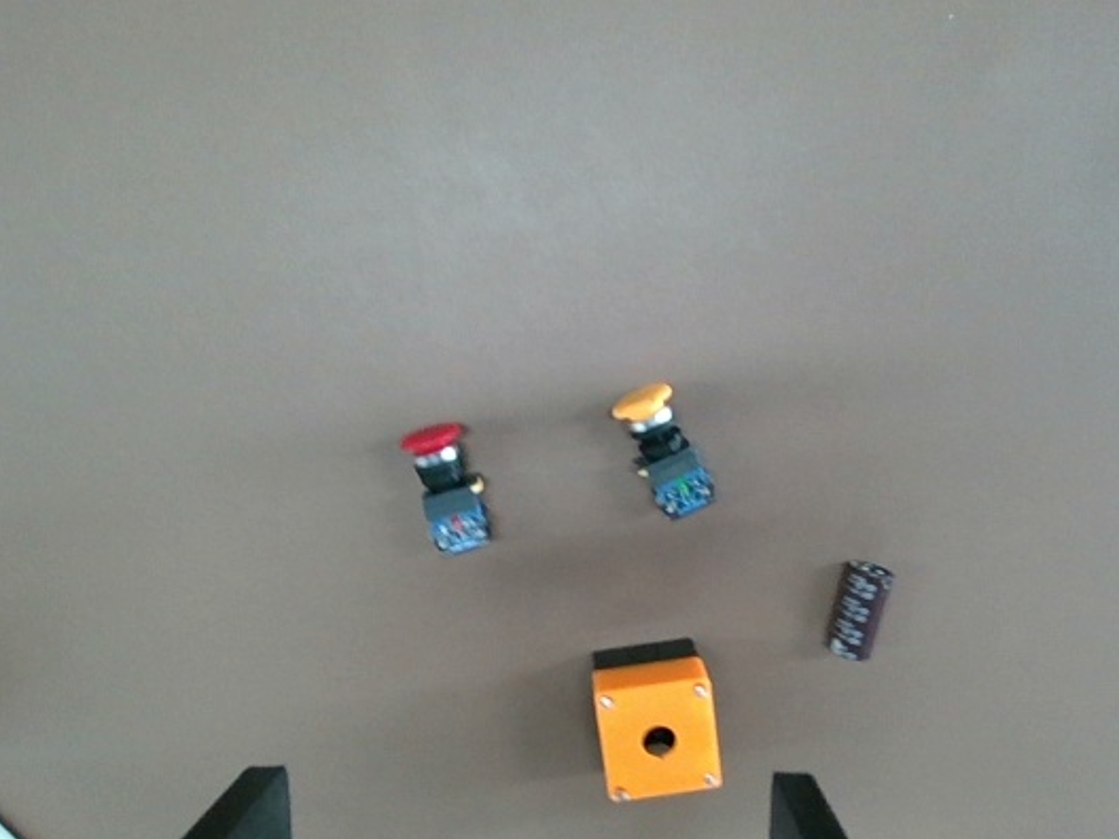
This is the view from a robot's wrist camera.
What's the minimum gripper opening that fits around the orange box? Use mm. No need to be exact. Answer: Approximately 73 mm
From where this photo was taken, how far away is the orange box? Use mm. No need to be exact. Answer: Approximately 507 mm
